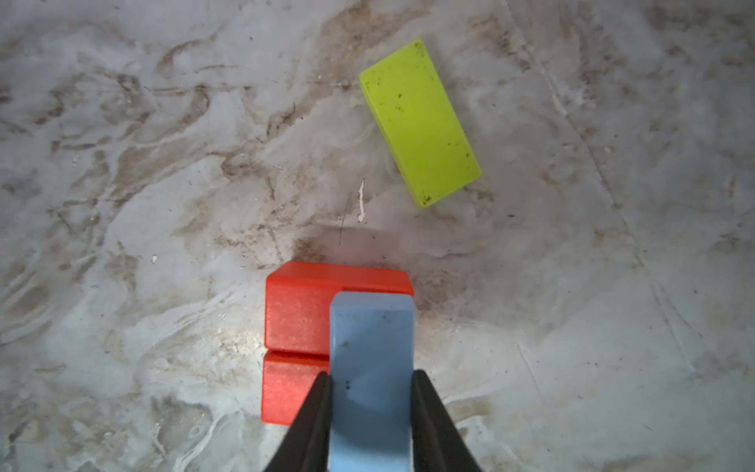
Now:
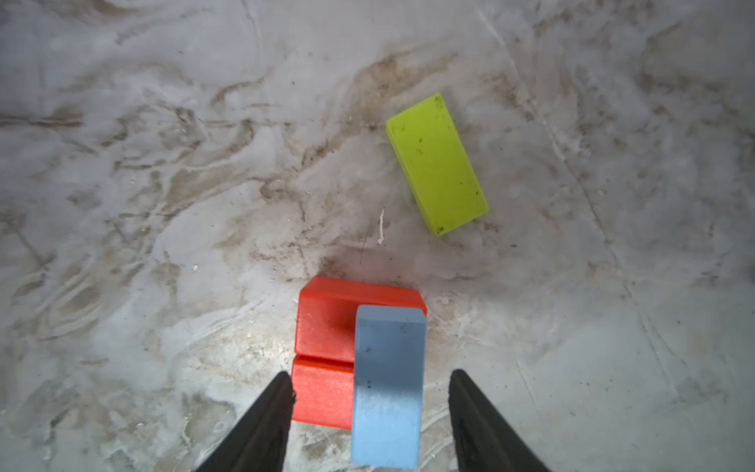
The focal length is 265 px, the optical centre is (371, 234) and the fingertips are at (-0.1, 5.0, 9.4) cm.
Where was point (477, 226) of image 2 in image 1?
[469, 195]
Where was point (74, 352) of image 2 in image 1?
[27, 359]
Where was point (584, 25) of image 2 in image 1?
out of view
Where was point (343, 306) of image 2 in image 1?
[319, 293]
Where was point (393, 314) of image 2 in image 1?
[374, 301]
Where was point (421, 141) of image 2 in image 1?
[400, 97]
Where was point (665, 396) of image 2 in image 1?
[680, 372]
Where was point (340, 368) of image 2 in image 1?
[317, 362]
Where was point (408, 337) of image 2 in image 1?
[392, 327]
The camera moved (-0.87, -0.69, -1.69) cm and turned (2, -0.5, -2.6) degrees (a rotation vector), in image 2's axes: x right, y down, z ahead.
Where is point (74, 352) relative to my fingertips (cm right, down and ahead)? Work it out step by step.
Match in image 1: (27, 359)
Lens distortion: small
Without the rotation = (27, 359) rotated by (-2, 0.5, 2.6) degrees = (22, 353)
Disparity in x = 22 - 74 = -52 px
Pixels from centre = 22 - 371 = -349 px
Depth = (focal length * move right - pixels from centre * move ahead) / disparity = (265 * (-0.87) - (-349) * (-1.69)) / (-52) = (-230.55 - 589.81) / (-52) = -820.36 / (-52) = 15.8 cm
Right of the camera: about -17.8 cm
Down from the camera: about 6.6 cm
From the fingertips = (right, down, depth) - fingertips = (-17.8, 6.6, 15.8) - (-0.1, 5.0, 9.4) = (-17.7, 1.6, 6.4) cm
Would the fingertips close on that exact spot? no
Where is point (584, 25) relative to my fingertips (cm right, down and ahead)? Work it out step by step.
Match in image 1: out of view, so can't triangulate
Depth by eye: about 13.7 cm
Right of the camera: about 11.0 cm
Down from the camera: about -10.1 cm
From the fingertips = (right, down, depth) - fingertips = (11.0, -10.1, 13.7) - (-0.1, 5.0, 9.4) = (11.1, -15.1, 4.3) cm
Would the fingertips close on that exact spot? no
